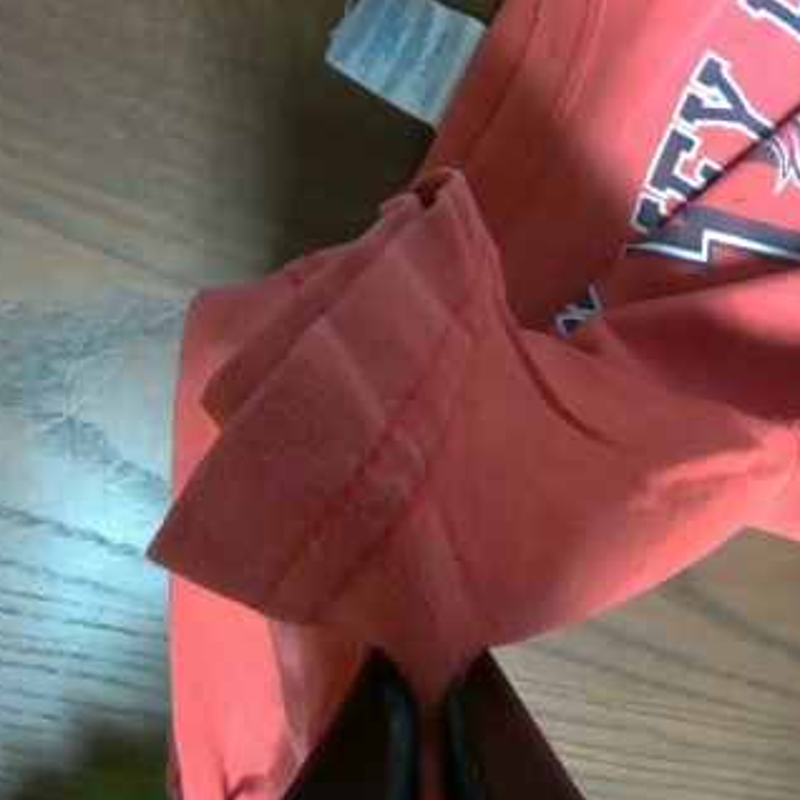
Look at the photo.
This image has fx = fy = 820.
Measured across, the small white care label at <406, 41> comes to 3.6 centimetres.
